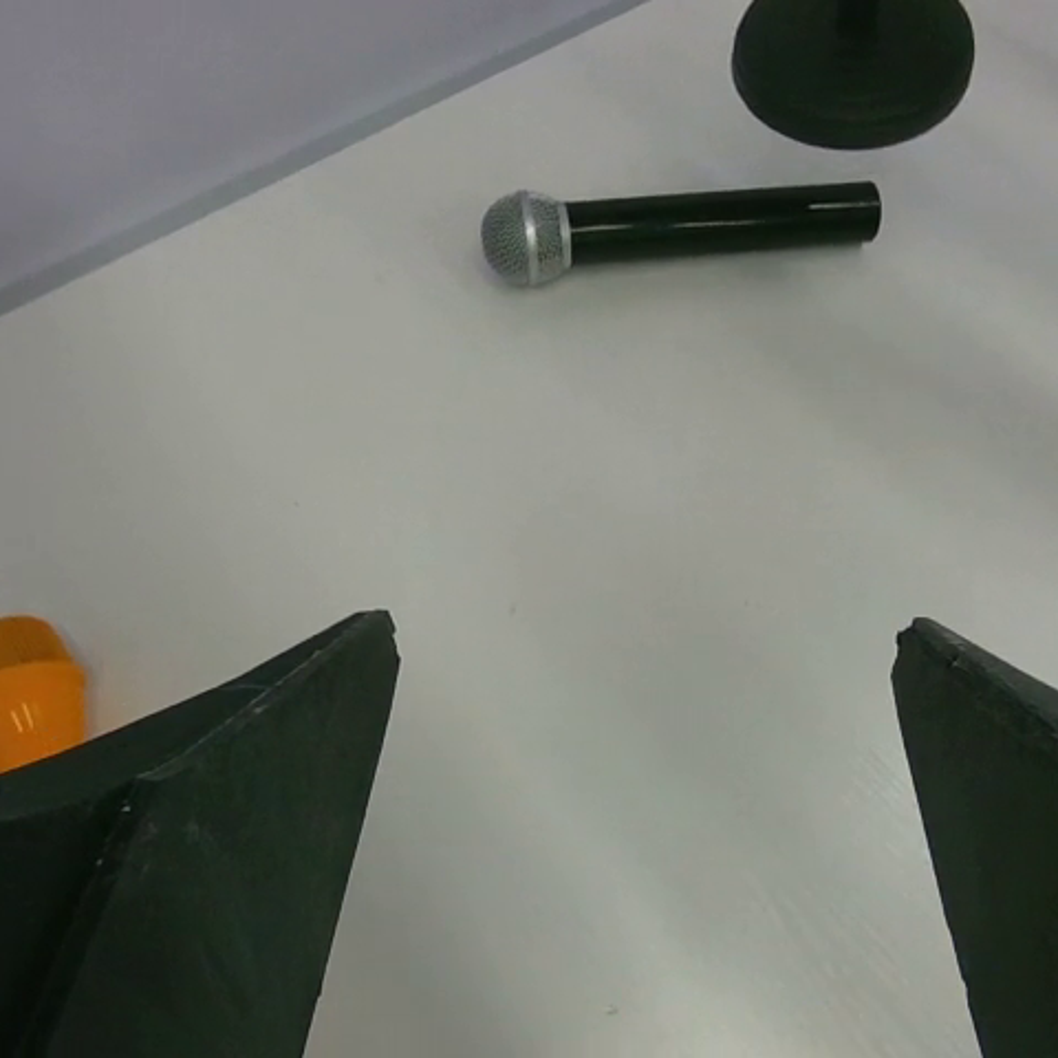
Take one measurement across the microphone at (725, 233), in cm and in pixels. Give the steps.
Actual size: about 23.0 cm
Endpoints: (481, 239), (876, 230)
Size in pixels = sqrt((876 - 481)^2 + (239 - 230)^2) = 395 px
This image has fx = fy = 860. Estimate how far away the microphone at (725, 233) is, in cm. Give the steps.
Depth = focal length * actual size / size in pixels = 860 * 23.0 / 395 = 50.1 cm
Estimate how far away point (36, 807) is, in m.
0.069
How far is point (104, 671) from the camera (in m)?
0.393
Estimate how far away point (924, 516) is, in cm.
44.7
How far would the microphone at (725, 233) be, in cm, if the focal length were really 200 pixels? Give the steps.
Depth = focal length * actual size / size in pixels = 200 * 23.0 / 395 = 11.6 cm
